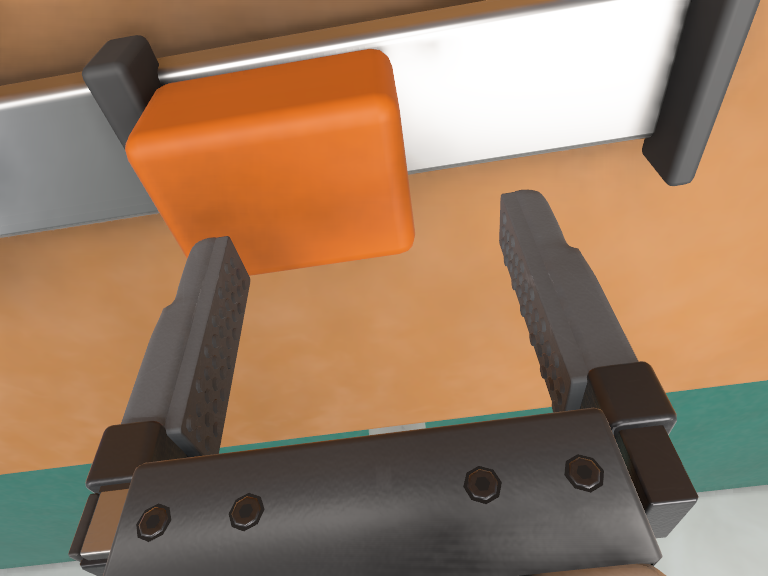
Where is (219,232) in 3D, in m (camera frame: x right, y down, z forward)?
(-0.050, -0.017, 0.148)

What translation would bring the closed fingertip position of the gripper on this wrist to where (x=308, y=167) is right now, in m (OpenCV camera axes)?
(-0.016, -0.020, 0.004)

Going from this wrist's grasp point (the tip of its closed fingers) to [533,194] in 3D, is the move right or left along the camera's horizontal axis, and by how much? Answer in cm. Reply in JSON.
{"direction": "right", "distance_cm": 4.0}

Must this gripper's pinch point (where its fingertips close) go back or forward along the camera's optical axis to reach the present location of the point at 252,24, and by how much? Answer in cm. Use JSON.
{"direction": "forward", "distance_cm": 4.3}

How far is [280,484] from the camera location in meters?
0.067

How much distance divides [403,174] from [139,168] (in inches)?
2.82

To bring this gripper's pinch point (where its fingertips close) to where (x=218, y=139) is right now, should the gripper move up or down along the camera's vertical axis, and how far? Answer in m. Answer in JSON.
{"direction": "up", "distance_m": 0.025}

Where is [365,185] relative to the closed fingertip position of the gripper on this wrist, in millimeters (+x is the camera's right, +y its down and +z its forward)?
(-1, -16, 9)

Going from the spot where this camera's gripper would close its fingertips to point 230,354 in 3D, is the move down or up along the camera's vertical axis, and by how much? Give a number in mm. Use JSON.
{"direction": "down", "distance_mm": 29}

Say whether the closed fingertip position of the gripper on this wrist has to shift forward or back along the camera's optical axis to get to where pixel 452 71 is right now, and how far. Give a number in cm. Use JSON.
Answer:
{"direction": "forward", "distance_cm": 3.3}

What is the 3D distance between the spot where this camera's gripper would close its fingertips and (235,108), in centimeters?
4.9

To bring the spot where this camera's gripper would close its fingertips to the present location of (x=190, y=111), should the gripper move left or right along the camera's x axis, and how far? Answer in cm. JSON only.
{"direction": "left", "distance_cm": 4.8}

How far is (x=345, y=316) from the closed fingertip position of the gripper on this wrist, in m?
0.164

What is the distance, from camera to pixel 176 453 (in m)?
0.091

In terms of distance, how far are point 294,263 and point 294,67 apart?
5.9cm

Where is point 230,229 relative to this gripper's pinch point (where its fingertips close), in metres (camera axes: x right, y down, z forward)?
(-0.042, -0.004, 0.018)

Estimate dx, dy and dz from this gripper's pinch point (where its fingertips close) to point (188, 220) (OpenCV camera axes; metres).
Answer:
(-0.053, -0.007, 0.014)

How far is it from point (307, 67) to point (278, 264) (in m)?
0.060

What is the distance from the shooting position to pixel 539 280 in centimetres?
10.0

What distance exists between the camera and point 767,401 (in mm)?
2131
